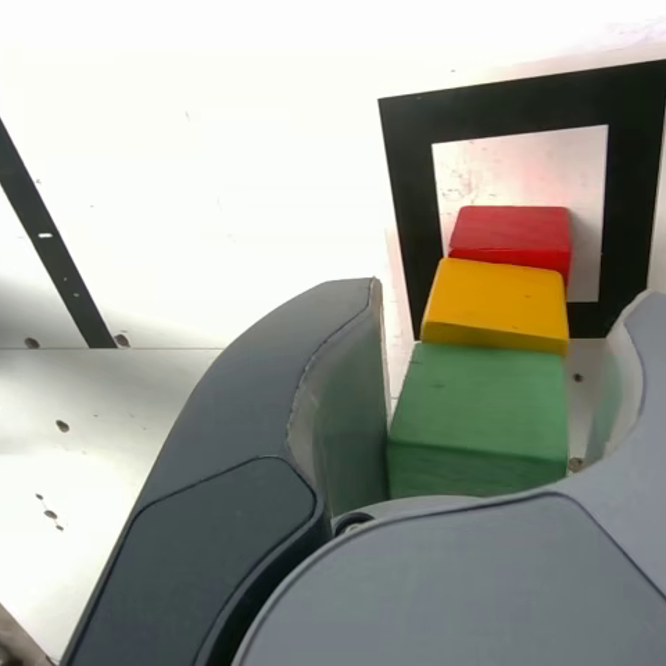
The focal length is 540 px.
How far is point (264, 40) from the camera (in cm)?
19.5
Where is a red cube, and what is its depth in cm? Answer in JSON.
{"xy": [494, 235], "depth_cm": 18.7}
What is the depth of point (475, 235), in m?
0.188
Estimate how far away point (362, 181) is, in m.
0.216
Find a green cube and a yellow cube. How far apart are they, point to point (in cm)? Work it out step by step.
Green cube: pixel (479, 426), depth ≈ 12.4 cm
Yellow cube: pixel (504, 305), depth ≈ 15.5 cm
Offset across the image ≈ 3.2 cm
Depth offset = 15.5 - 12.4 = 3.1 cm
Distance = sqrt(offset across the image^2 + depth offset^2) = sqrt(3.2^2 + 3.1^2) = 4.5 cm
